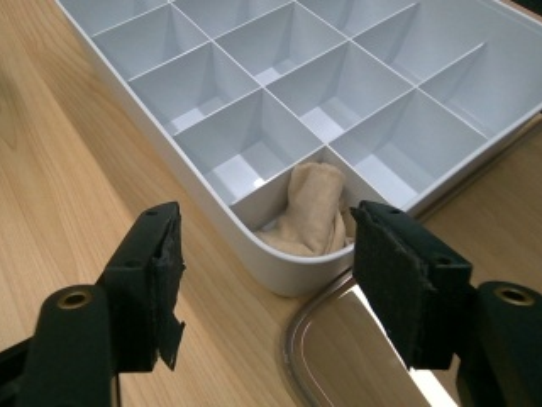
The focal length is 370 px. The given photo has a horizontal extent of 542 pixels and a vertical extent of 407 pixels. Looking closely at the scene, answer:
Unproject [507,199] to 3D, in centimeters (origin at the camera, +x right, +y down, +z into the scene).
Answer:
(16.5, -0.3, 27.4)

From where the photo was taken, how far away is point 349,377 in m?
0.214

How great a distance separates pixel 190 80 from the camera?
0.930ft

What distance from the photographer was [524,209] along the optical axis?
10.62 inches

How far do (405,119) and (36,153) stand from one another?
288 millimetres

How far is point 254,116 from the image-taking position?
0.867 feet

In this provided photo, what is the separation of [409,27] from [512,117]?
10.7cm

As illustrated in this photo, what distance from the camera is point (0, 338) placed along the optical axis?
21.4 centimetres

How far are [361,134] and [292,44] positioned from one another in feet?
0.422

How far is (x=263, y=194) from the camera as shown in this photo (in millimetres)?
214

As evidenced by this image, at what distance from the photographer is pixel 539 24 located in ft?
0.807

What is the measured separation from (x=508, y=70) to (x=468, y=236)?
0.120 metres

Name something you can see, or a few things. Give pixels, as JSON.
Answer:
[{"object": "white divided tray", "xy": [134, 105]}]

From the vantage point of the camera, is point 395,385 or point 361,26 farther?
point 361,26

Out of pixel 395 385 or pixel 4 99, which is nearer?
pixel 395 385

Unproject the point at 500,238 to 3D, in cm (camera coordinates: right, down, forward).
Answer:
(15.2, 2.3, 25.9)

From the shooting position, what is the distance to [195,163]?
259 millimetres

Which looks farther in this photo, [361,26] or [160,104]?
[361,26]
